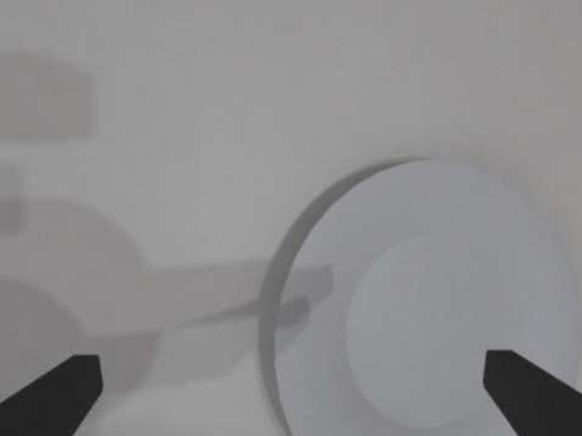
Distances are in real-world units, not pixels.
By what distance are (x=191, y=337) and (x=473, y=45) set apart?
8.47 inches

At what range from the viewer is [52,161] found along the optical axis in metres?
0.160

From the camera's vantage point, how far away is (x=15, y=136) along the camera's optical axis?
15.6 cm

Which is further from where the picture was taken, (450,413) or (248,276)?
(450,413)

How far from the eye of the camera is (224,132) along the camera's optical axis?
17.9 cm

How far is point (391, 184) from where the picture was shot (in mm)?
185

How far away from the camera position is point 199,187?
0.175m

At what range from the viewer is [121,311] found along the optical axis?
0.165m

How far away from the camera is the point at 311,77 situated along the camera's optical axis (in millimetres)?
191

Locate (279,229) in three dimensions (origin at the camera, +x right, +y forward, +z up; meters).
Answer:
(-0.005, 0.184, -0.006)

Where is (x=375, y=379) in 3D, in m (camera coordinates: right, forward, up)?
(0.041, 0.190, -0.079)

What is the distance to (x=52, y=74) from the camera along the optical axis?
16.1 cm

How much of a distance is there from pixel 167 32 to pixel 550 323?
24.5cm

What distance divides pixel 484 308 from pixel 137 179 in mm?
187

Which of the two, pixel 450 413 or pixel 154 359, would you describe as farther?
pixel 450 413

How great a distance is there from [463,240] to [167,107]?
6.42 inches
